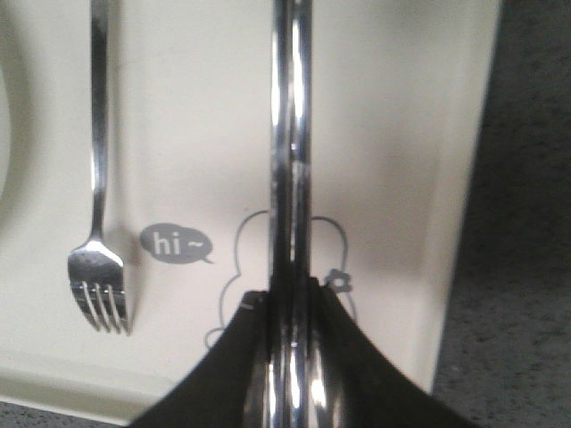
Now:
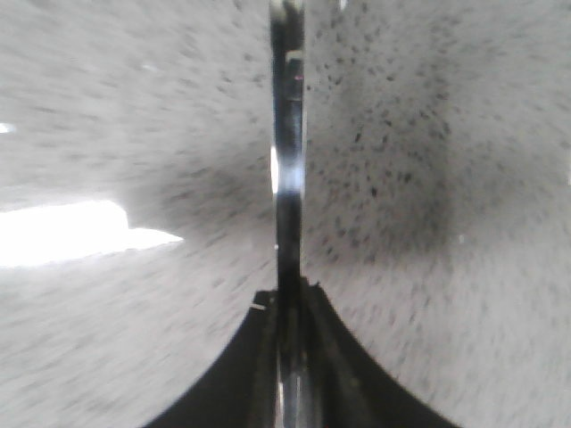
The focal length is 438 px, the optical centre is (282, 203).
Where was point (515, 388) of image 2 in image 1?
out of view
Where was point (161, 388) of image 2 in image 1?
out of view
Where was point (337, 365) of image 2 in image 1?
on the gripper
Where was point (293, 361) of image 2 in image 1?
on the gripper
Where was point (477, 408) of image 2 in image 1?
out of view
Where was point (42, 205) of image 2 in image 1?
out of view
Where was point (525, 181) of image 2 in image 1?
out of view
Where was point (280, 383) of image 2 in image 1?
on the gripper
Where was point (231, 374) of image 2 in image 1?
on the gripper
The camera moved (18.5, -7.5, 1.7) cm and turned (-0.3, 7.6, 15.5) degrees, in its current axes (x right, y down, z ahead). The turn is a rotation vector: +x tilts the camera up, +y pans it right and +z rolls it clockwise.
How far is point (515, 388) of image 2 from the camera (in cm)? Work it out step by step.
In image 1: out of view, so can't triangulate
Depth ≈ 19.3 cm
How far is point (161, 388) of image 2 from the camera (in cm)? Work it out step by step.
In image 1: out of view, so can't triangulate
Depth ≈ 18.0 cm
